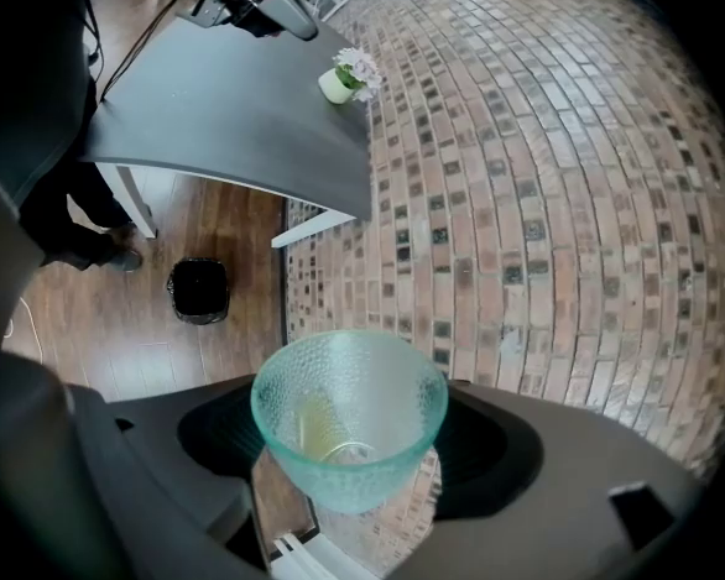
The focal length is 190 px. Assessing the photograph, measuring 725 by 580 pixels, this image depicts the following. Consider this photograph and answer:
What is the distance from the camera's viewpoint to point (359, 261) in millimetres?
686

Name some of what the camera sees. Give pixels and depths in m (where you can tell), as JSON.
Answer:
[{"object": "floor", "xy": [92, 346]}, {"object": "glass cup", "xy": [348, 408]}, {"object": "bin", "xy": [199, 290], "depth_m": 0.712}]

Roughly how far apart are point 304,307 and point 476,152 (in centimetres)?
94.4

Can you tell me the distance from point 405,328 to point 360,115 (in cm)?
84.7

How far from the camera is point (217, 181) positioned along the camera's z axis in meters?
0.798

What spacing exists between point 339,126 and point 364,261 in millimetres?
493

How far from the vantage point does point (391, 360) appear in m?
0.092

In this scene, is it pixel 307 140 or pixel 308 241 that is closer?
pixel 307 140

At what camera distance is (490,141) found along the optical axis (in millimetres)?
364

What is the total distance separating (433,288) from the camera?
0.509m

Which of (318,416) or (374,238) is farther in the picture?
(374,238)

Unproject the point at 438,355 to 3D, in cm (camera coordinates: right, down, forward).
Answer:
(21.7, 18.6, 50.1)

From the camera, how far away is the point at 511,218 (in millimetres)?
365

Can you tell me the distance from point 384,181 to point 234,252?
87.9cm

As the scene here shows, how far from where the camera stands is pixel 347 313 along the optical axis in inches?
29.08

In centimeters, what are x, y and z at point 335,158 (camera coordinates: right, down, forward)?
(-7.9, -41.2, 50.9)

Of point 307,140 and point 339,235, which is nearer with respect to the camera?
point 307,140

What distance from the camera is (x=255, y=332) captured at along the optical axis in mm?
1008
